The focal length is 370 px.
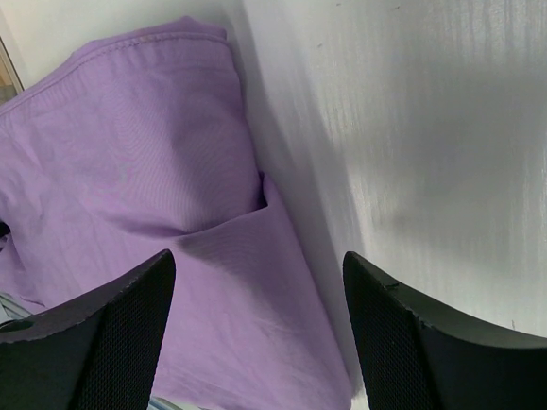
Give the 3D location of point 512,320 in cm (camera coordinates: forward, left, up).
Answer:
(14.3, -9.2, -4.5)

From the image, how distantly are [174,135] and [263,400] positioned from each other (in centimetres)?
15.6

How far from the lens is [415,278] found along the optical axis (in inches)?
6.31

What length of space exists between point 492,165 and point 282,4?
3.87 inches

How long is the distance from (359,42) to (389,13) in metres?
0.013

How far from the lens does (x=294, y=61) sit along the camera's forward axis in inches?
6.04

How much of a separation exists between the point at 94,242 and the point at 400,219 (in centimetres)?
21.2

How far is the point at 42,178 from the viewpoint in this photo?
26.8cm

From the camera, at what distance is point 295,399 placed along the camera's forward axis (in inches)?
7.48

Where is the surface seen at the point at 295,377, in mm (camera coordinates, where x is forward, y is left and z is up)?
(182, -11, -86)

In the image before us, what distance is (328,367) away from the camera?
18.2cm

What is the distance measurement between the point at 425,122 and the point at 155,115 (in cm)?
10.5

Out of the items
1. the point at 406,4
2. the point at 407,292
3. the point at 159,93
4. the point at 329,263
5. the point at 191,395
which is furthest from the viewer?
the point at 191,395

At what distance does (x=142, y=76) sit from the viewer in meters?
0.151

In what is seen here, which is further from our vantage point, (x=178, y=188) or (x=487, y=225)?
(x=178, y=188)

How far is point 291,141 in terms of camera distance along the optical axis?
16.9 cm

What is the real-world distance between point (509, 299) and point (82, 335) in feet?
0.477

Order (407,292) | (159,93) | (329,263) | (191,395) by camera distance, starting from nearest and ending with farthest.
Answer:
(407,292) < (159,93) < (329,263) < (191,395)

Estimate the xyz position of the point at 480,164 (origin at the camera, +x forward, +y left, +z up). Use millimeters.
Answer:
(128, -71, 14)

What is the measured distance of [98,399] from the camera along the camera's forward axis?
0.079 m

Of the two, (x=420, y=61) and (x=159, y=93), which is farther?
(x=159, y=93)

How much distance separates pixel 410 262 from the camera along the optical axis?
0.519 feet

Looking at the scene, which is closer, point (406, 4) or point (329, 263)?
point (406, 4)
